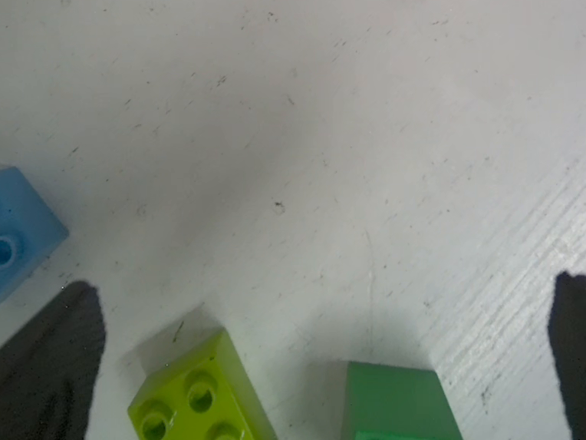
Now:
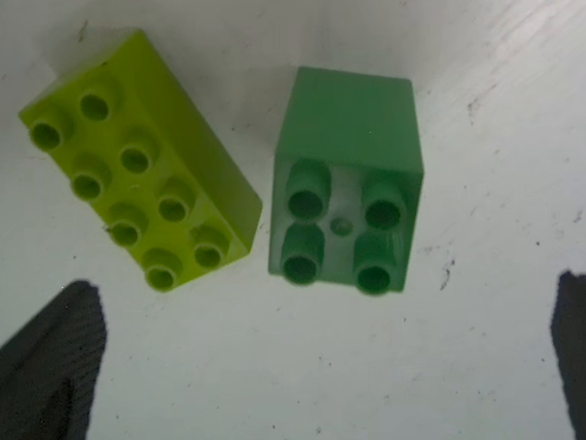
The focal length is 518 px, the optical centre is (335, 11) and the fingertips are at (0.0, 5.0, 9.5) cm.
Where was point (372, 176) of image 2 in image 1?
out of view
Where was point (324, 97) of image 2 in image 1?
[373, 387]
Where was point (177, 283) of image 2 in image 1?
out of view
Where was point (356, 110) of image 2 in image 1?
[401, 397]
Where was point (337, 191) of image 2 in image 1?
out of view
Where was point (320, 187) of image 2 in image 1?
out of view
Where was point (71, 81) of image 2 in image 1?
[182, 375]
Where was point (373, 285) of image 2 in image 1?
out of view
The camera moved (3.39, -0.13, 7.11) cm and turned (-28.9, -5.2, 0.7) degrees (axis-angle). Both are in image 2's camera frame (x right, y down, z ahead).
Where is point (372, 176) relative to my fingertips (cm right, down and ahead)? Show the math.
Match in image 1: out of view, so can't triangulate
Estimated depth ≈ 10.8 cm
Right of the camera ≈ 0.8 cm
Down from the camera ≈ 3.2 cm
Offset = (right, down, depth) - fingertips = (0.8, 3.2, 10.8) - (0.0, 5.0, 9.5) = (0.8, -1.8, 1.3) cm
Between the fingers? no
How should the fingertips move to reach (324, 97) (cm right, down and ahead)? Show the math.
Match in image 1: (373, 387)
Lens distortion: small
Without the rotation = (373, 387) rotated by (28.9, 5.2, -0.7) degrees = (412, 76)
Shift in x = 412 - 324 = 88 px
Pixels from centre = 412 - 335 = 77 px
Depth = (focal length · move right - pixels from centre · move ahead) / shift = (518 · 3.39 - 77 · 7.11) / 88 = (1756.02 - 547.47) / 88 = 1208.55 / 88 = 13.7 cm
Right of the camera ≈ -0.3 cm
Down from the camera ≈ 2.1 cm
Offset = (right, down, depth) - fingertips = (-0.3, 2.1, 13.7) - (0.0, 5.0, 9.5) = (-0.3, -2.9, 4.2) cm
Between the fingers? no
